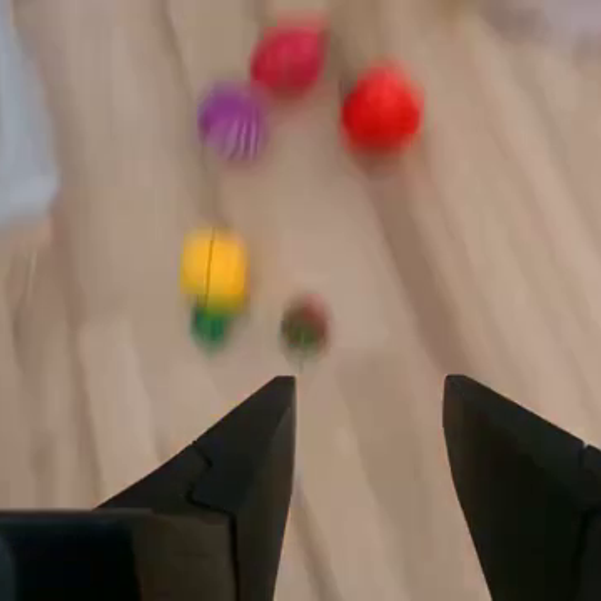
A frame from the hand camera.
Question: In which lateral direction, left or right, does the yellow fruit sit relative to the gripper?
Answer: Left

Question: In this picture, how far from the camera is the yellow fruit?
Answer: 37.3 centimetres

